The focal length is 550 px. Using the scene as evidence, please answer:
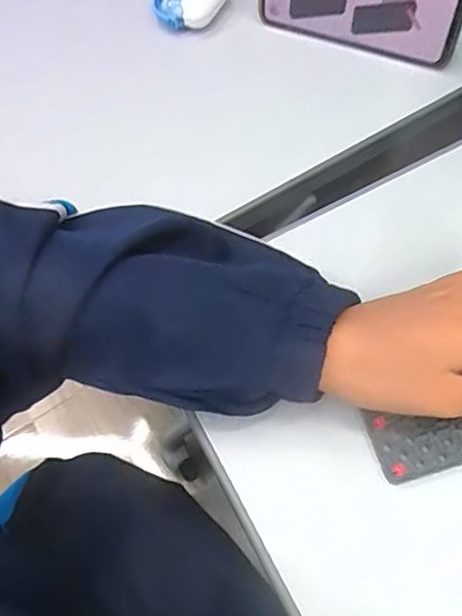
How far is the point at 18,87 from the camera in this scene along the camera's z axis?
3.298 ft

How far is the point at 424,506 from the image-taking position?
0.933ft

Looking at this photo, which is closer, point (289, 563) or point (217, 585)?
point (289, 563)

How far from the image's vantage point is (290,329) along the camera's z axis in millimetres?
266

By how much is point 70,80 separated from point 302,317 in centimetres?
92.6

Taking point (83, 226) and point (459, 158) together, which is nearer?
point (83, 226)

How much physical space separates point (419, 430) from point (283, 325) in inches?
3.86

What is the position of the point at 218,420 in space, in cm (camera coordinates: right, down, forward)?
(-0.7, 6.1, 30.7)

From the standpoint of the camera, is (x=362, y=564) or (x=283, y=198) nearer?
(x=362, y=564)

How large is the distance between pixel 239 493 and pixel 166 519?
5.43 inches

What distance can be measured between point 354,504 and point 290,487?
0.113 feet

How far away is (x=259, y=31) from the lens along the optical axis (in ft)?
1.531

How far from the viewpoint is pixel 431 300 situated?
0.279m

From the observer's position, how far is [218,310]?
10.84 inches

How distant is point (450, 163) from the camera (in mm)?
385

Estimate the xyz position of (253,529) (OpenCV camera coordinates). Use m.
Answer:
(0.012, 0.118, 0.301)

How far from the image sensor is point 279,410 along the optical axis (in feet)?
1.002

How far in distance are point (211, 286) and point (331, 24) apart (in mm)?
284

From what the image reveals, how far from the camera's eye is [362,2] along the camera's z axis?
1.353 feet

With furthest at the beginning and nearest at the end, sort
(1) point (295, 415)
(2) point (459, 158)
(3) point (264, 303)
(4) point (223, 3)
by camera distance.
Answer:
(4) point (223, 3) > (2) point (459, 158) > (1) point (295, 415) > (3) point (264, 303)

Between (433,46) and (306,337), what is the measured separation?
282mm

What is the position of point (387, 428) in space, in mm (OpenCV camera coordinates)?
(84, 64, 296)

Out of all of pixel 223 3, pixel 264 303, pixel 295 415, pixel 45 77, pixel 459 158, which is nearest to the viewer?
pixel 264 303
